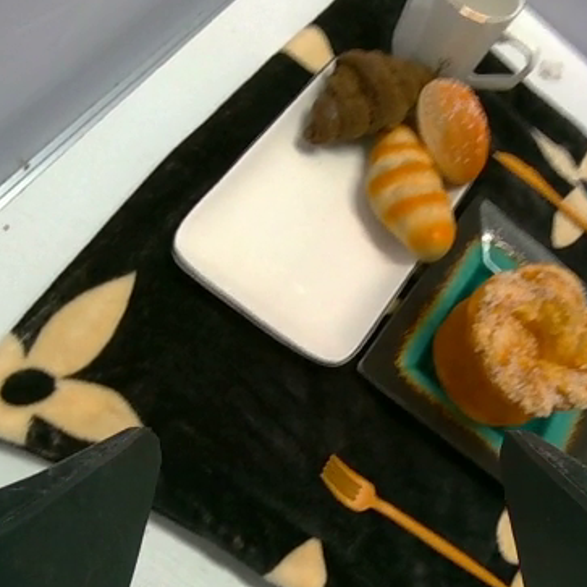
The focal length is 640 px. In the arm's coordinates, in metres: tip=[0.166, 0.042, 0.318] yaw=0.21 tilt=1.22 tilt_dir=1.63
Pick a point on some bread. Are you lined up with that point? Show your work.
Bread: pixel (406, 194)
Spot straight below the gripper: (172, 523)
Offset right in the image: about 0.145 m
Offset up in the image: about 0.246 m
Image right, in the arm's axes = (cos(yaw), sin(yaw)) = (cos(0.21), sin(0.21)) = (0.978, 0.208)
Image up, in the arm's axes = (-sin(yaw), cos(yaw)) = (-0.208, 0.978)
Move = offset right * image right + offset up * image up = 0.145 * (0.978, 0.208) + 0.246 * (-0.208, 0.978) = (0.091, 0.271) m
New position = tip + move = (0.166, 0.042) + (0.091, 0.271) = (0.257, 0.313) m
Distance to move = sqrt(0.091^2 + 0.271^2) = 0.286 m
Lined up (within 0.02 m)? 0.286 >= 0.02, so no
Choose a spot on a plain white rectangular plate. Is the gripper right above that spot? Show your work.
Plain white rectangular plate: pixel (285, 240)
Spot straight below the gripper: (172, 523)
Offset right in the image: about 0.063 m
Offset up in the image: about 0.211 m
Image right, in the arm's axes = (cos(yaw), sin(yaw)) = (cos(0.21), sin(0.21)) = (0.978, 0.208)
Image up, in the arm's axes = (-sin(yaw), cos(yaw)) = (-0.208, 0.978)
Move = offset right * image right + offset up * image up = 0.063 * (0.978, 0.208) + 0.211 * (-0.208, 0.978) = (0.018, 0.219) m
New position = tip + move = (0.166, 0.042) + (0.018, 0.219) = (0.184, 0.261) m
Distance to move = sqrt(0.018^2 + 0.219^2) = 0.220 m
Lined up (within 0.02 m)? 0.220 >= 0.02, so no
